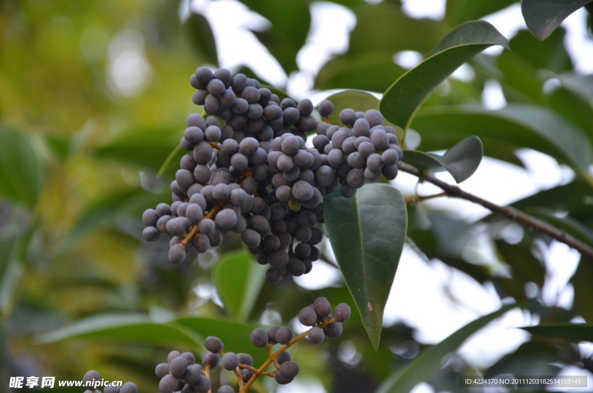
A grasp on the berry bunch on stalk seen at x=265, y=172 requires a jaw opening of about 9.5cm.
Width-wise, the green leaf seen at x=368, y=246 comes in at 3.3cm.
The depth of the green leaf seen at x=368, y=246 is 28.9cm.
